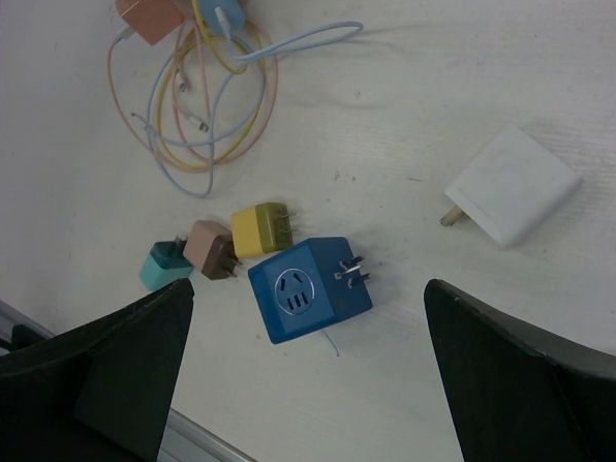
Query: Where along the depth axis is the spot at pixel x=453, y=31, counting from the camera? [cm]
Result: Around 27.8 centimeters.
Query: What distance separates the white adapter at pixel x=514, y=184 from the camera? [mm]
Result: Around 230 millimeters.
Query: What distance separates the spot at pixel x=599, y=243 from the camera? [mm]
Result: Around 234 millimeters.
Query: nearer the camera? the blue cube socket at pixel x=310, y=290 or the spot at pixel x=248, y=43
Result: The blue cube socket at pixel x=310, y=290.
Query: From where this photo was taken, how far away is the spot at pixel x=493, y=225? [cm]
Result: Around 23.6 centimeters.
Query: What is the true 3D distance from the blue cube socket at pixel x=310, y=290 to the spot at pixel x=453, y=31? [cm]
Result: Around 20.2 centimeters.
